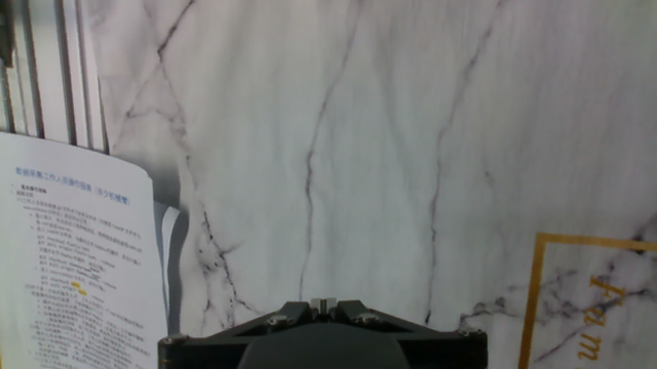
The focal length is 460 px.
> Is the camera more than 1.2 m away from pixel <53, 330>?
Nope
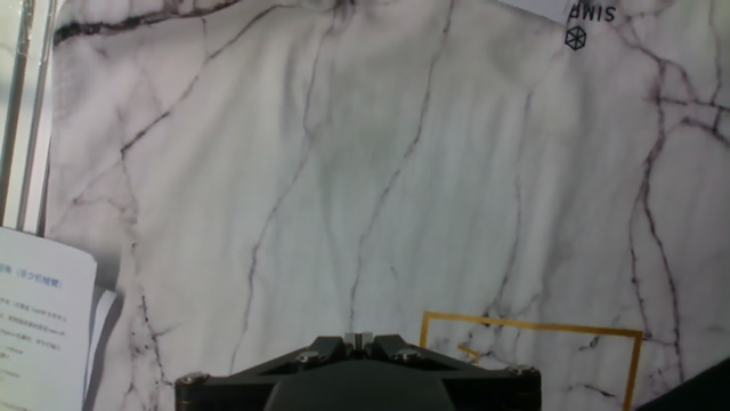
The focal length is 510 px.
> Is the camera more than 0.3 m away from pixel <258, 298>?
Yep
